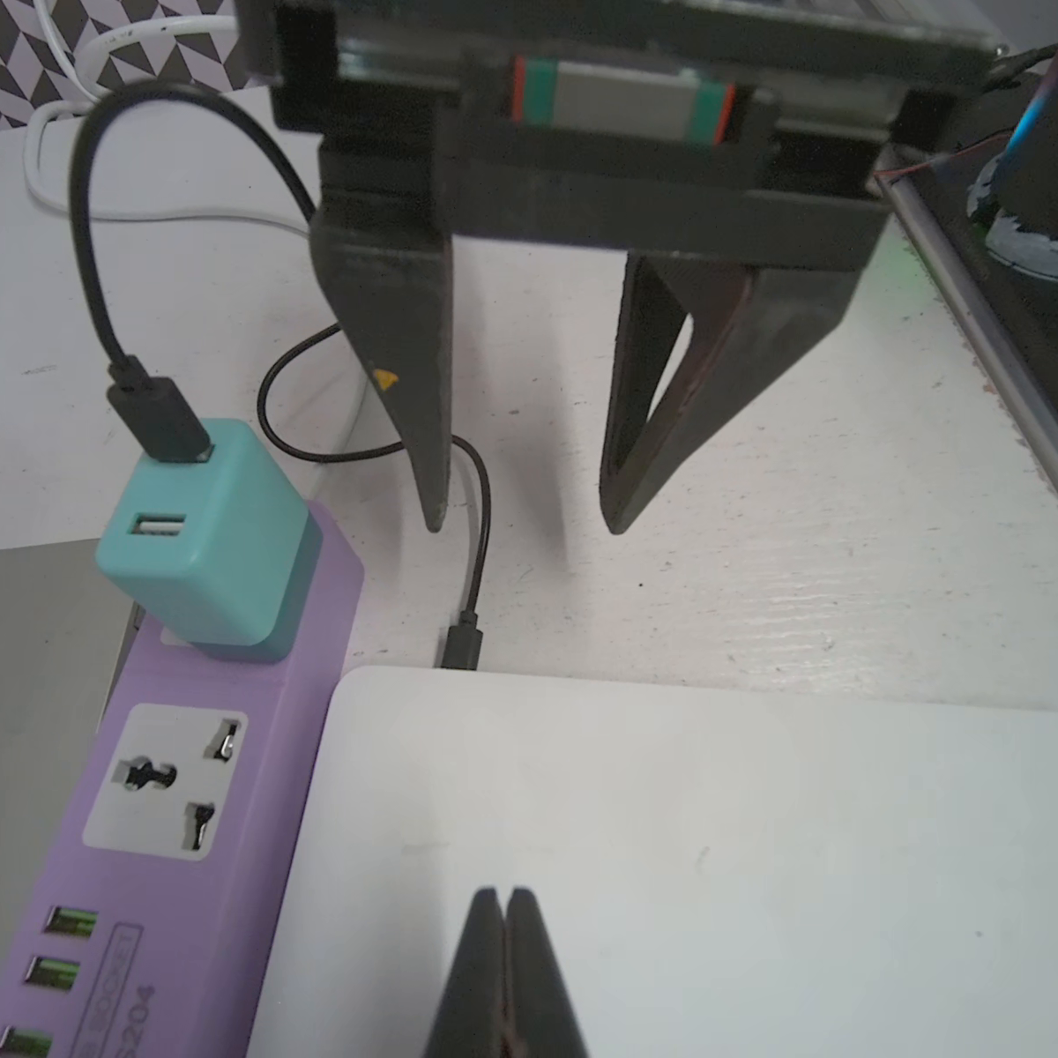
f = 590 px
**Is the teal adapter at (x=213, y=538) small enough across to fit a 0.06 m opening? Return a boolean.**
True

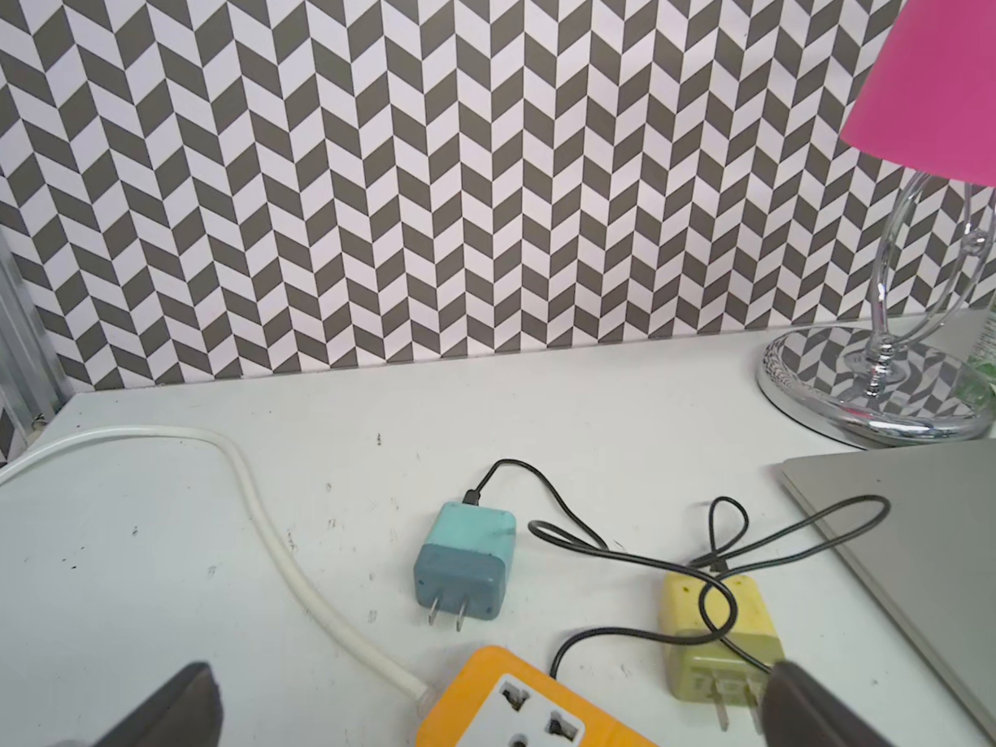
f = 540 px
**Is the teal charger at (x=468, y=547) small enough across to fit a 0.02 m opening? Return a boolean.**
False

